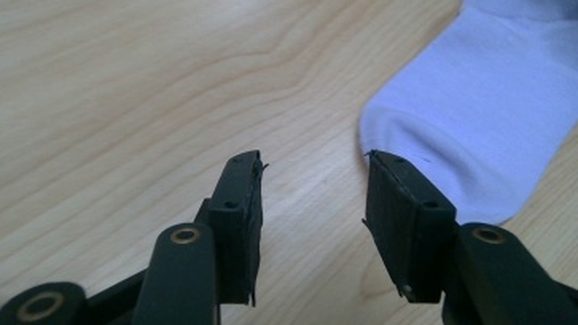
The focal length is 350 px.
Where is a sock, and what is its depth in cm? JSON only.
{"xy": [473, 113], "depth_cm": 17.1}
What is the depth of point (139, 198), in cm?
14.8
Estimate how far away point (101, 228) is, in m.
0.14
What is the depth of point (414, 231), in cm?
7.4
